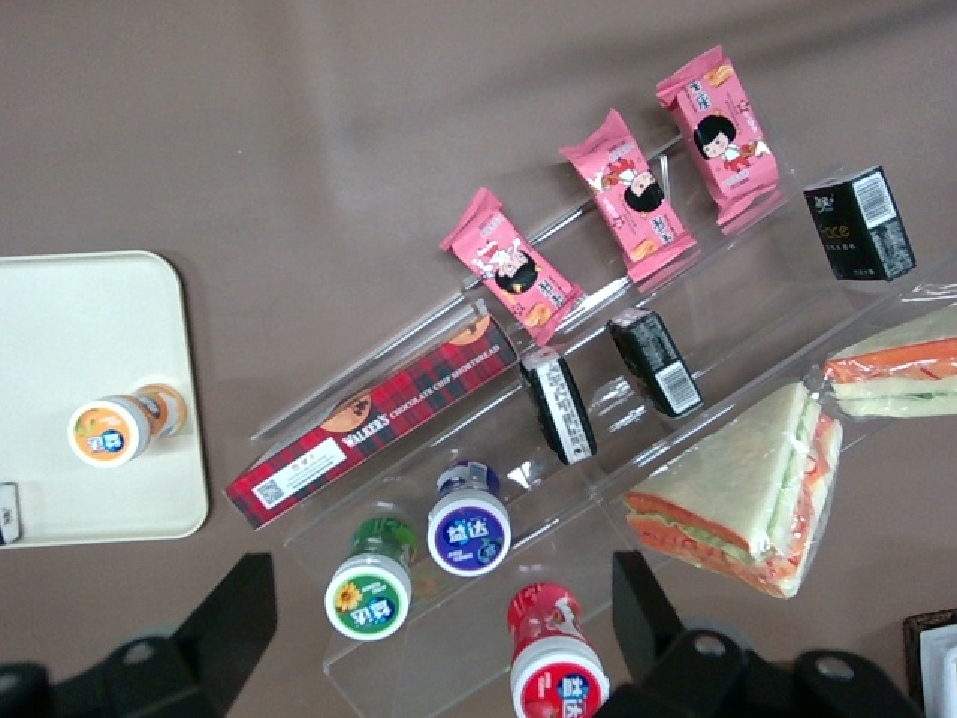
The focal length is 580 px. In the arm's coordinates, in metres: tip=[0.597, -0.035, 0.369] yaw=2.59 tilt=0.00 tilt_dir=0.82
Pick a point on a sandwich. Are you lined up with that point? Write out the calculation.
Sandwich: pixel (894, 368)
Where the gripper would land: (473, 384)
Gap right in the image ≈ 0.261 m
Gap up in the image ≈ 0.015 m
Image right, in the arm's axes = (cos(yaw), sin(yaw)) = (cos(2.59), sin(2.59)) = (-0.852, 0.524)
Image up, in the arm's axes = (-sin(yaw), cos(yaw)) = (-0.524, -0.852)
Move = gap right × image right + gap up × image up = 0.261 × (-0.852, 0.524) + 0.015 × (-0.524, -0.852) = (-0.230, 0.124) m
Target = tip + move = (0.597, -0.035) + (-0.230, 0.124) = (0.367, 0.089) m
Length of the move = √((-0.230)² + 0.124²) = 0.261 m
Lined up (within 0.02 m)? 0.261 ≥ 0.02, so no
